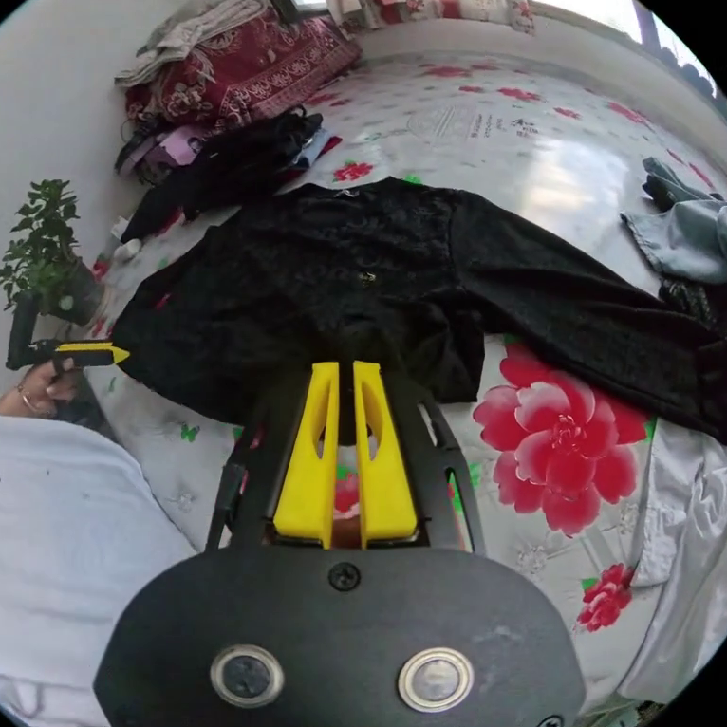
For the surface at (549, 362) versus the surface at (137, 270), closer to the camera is the surface at (549, 362).
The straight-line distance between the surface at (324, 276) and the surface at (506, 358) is 33.3 cm.
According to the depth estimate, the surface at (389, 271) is 43.5 cm from the camera.
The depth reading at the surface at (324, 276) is 47.0 cm.
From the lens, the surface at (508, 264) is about 38.1 cm away.
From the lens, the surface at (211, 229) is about 65.4 cm away.
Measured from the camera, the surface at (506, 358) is 33.7 cm away.
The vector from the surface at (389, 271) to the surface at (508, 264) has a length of 19.7 cm.
